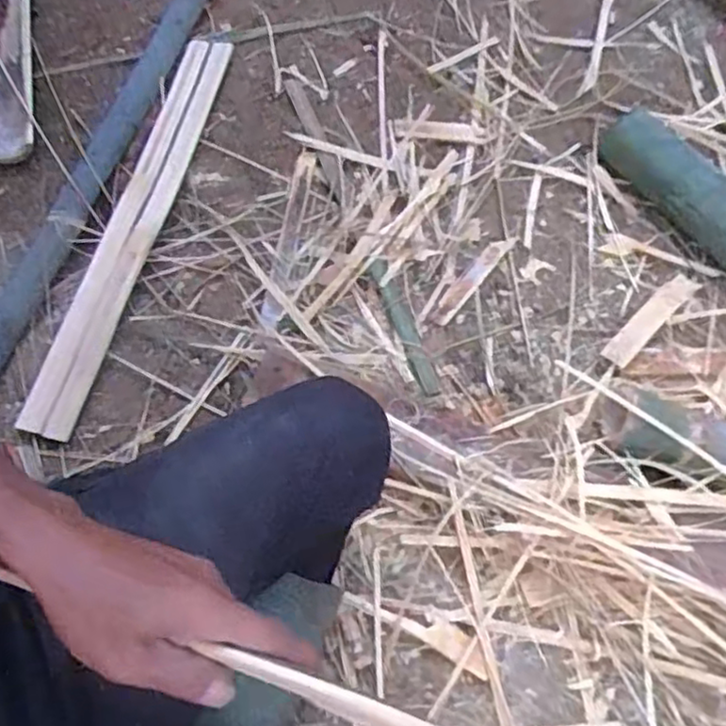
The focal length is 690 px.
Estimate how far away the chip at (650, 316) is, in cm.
86.2
